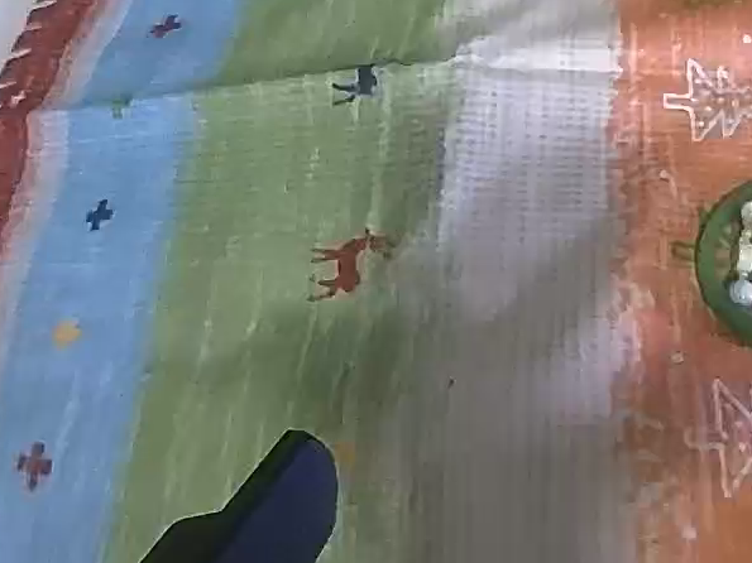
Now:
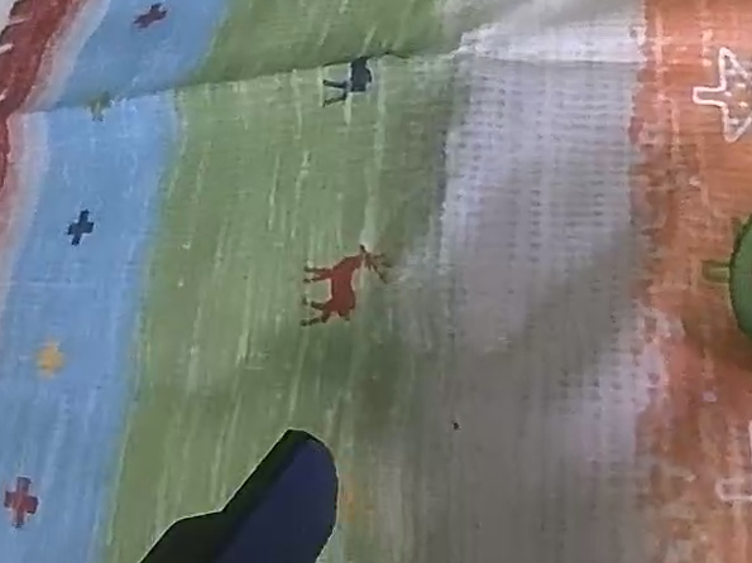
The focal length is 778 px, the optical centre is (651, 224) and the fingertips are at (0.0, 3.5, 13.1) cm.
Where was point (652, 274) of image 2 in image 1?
[627, 253]
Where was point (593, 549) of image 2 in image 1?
[574, 492]
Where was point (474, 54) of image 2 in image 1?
[469, 63]
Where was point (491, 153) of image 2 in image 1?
[483, 148]
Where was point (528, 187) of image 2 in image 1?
[517, 178]
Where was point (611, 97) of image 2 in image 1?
[590, 102]
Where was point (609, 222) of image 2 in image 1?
[588, 209]
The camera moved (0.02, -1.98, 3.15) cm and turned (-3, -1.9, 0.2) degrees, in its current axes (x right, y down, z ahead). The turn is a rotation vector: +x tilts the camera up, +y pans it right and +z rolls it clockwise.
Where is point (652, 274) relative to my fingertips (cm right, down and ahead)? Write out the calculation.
Same point in image 1: (627, 253)
Lens distortion: small
Corrected for the turn = (627, 253) rotated by (3, 1.9, -0.2) degrees = (653, 212)
Parallax in y = 212 − 274 = -62 px
Pixels from centre = 212 − 224 = -12 px
Depth = (focal length × move down − pixels from centre × move ahead) / parallax = (778 × (-1.98) − (-12) × 3.15) / (-62) = (-1540.44 − (-37.8)) / (-62) = -1502.64 / (-62) = 24.2 cm
Right of the camera = (x − centre x) × depth / focal length = (652 − 651) × 24.2 / 778 = 0.0 cm
Down from the camera = (y − centre y) × depth / focal length = (274 − 224) × 24.2 / 778 = 1.6 cm
Offset = (right, down, depth) − fingertips = (0.0, 1.6, 24.2) − (0.0, 3.5, 13.1) = (0.0, -1.9, 11.1) cm
Between the fingers? no
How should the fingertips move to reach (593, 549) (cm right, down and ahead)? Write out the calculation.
Same point in image 1: (574, 492)
Lens distortion: too large to triangulate
Estimated depth ≈ 20.2 cm
Right of the camera ≈ -1.6 cm
Down from the camera ≈ 9.0 cm
Offset = (right, down, depth) − fingertips = (-1.6, 9.0, 20.2) − (0.0, 3.5, 13.1) = (-1.6, 5.5, 7.1) cm
Between the fingers? no
